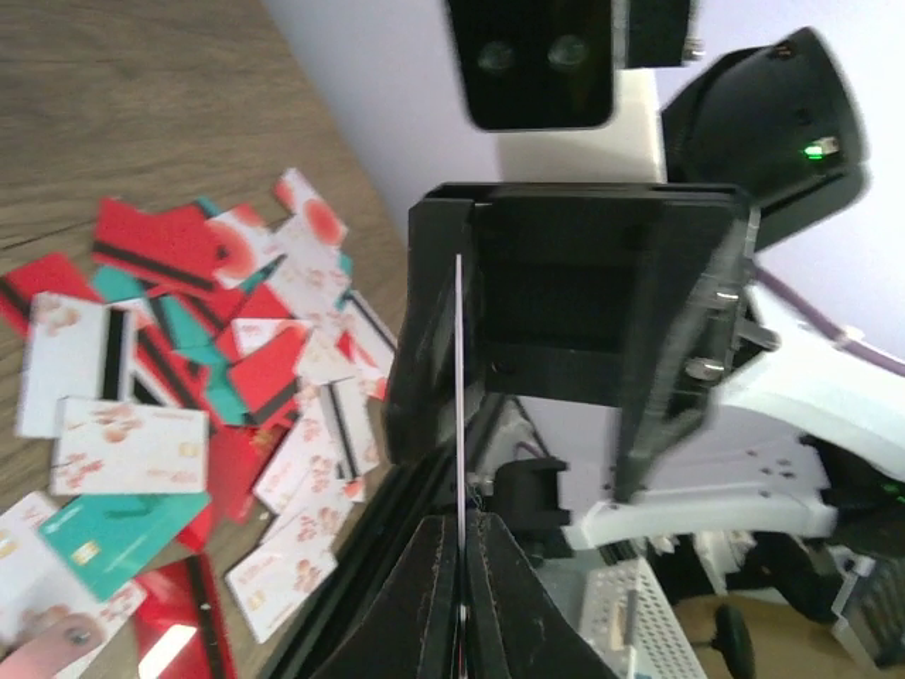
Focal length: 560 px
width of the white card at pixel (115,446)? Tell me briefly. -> Approximately 0.054 m.
